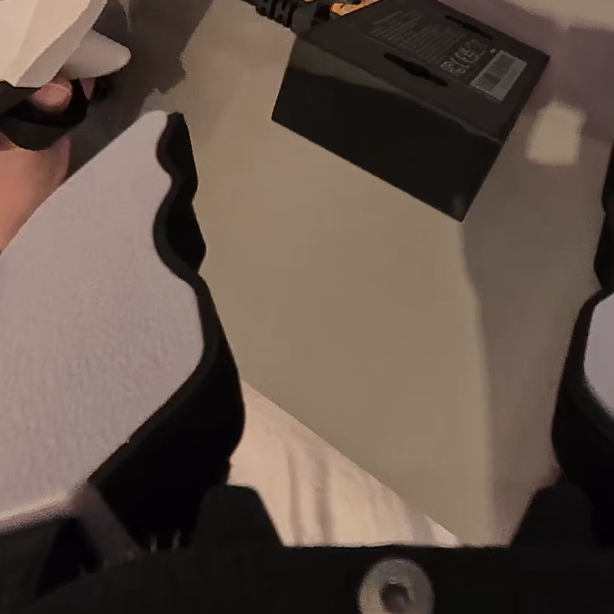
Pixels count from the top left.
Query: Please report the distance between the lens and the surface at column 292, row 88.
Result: 14.0cm
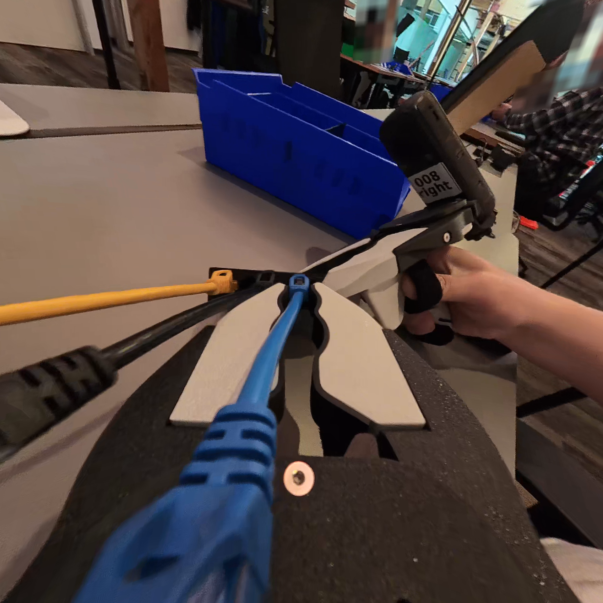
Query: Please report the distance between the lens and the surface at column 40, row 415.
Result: 5.3cm
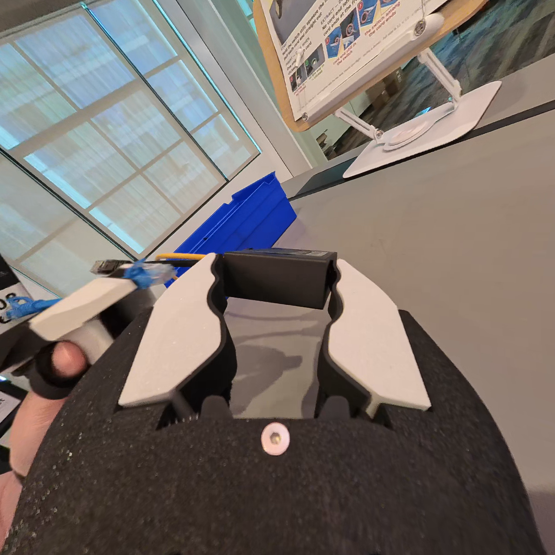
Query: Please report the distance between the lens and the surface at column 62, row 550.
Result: 3.6cm
